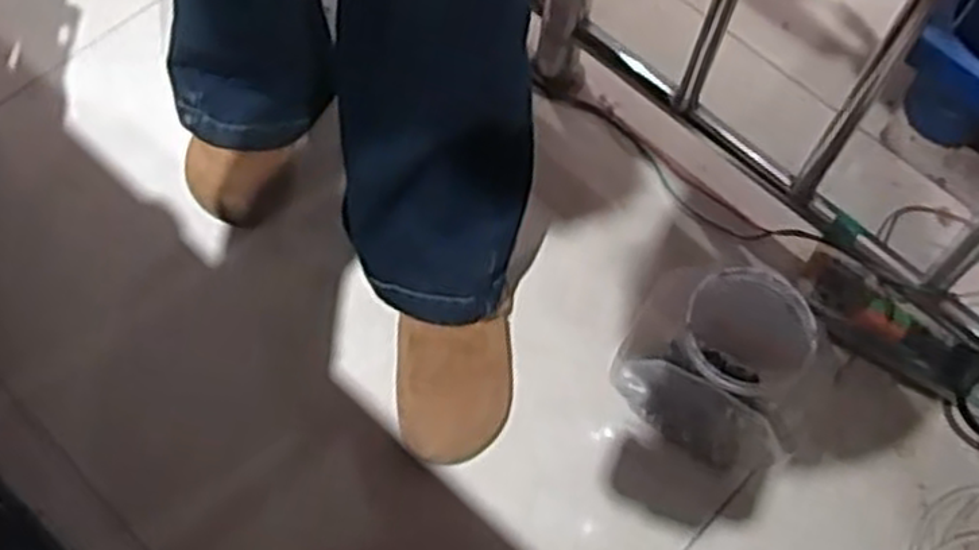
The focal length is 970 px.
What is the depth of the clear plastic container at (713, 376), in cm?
82.5
